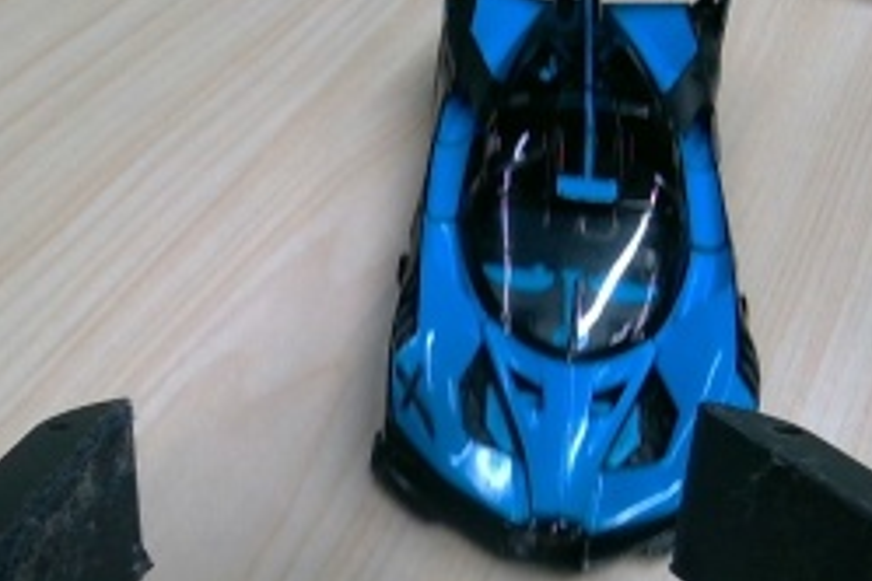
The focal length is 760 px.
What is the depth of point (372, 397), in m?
0.161
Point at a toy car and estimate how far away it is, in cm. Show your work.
Location: (569, 334)
Endpoints: (411, 235), (733, 283)
Size in the image = √((733 − 411)² + (283 − 235)²) = 326 px
True size ≈ 6.3 cm
Distance from the camera = focal length × true size ÷ size in the image = 760 × 6.3 ÷ 326 = 14.7 cm
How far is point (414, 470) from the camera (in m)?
0.138
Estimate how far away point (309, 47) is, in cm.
22.3
